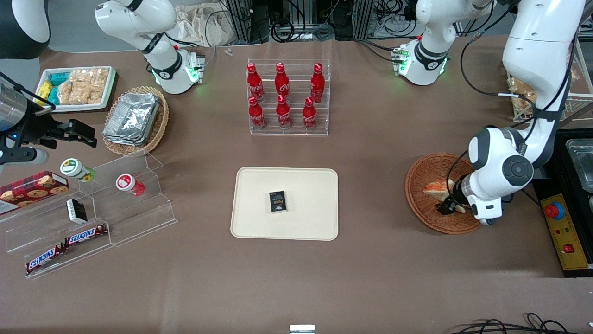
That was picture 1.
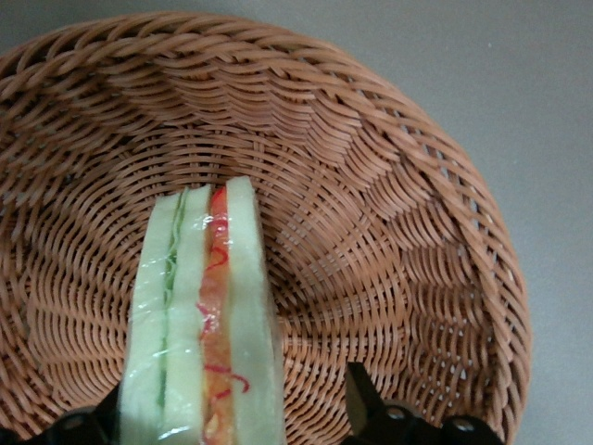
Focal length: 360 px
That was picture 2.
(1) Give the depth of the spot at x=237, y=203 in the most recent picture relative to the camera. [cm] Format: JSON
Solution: {"answer_cm": 14.9}
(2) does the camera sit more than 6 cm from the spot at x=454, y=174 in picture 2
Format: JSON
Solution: {"answer": true}
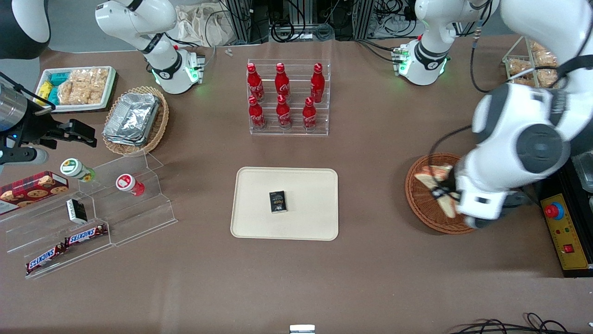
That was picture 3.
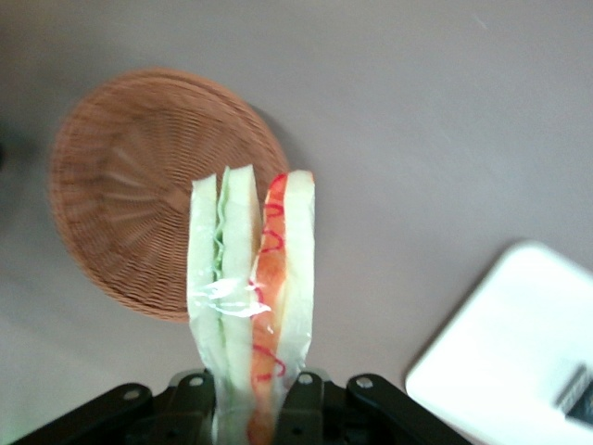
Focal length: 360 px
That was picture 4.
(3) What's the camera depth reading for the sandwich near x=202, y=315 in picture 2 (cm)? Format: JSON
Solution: {"answer_cm": 12.3}
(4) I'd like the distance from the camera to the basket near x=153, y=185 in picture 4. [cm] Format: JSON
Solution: {"answer_cm": 44.7}
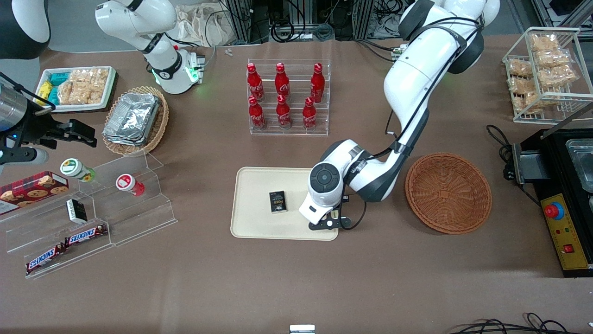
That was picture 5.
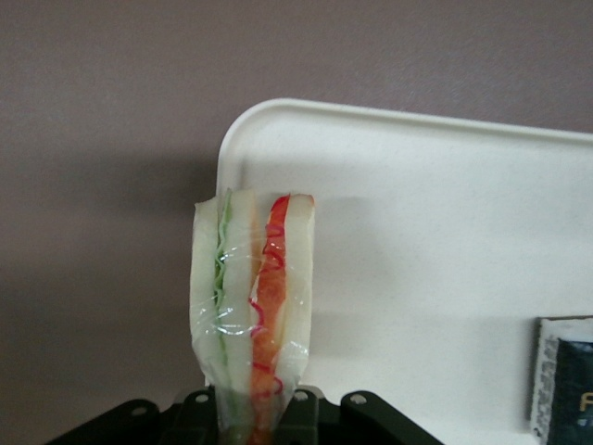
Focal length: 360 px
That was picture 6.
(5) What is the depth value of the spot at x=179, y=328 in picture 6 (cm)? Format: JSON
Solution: {"answer_cm": 22.1}
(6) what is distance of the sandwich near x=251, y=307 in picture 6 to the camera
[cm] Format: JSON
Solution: {"answer_cm": 11.8}
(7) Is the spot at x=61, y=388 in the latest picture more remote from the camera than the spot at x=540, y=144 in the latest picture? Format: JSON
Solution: {"answer": true}
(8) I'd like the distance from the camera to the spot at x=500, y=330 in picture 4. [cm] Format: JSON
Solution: {"answer_cm": 46.5}
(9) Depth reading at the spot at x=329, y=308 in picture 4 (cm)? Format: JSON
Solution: {"answer_cm": 48.2}
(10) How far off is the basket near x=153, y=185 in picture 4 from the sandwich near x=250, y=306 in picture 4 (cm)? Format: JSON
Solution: {"answer_cm": 37.6}
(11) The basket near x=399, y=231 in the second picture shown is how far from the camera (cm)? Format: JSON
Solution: {"answer_cm": 17.4}
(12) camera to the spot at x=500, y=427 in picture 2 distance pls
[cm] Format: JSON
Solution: {"answer_cm": 15.3}
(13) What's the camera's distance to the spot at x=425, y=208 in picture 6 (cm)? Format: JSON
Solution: {"answer_cm": 19.5}
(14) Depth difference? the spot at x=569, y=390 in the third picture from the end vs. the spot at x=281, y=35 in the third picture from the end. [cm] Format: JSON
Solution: {"answer_cm": 8.1}
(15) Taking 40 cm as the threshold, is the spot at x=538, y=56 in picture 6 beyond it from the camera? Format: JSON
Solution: {"answer": false}
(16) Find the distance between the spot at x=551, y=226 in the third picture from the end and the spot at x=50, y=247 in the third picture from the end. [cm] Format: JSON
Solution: {"answer_cm": 65.5}
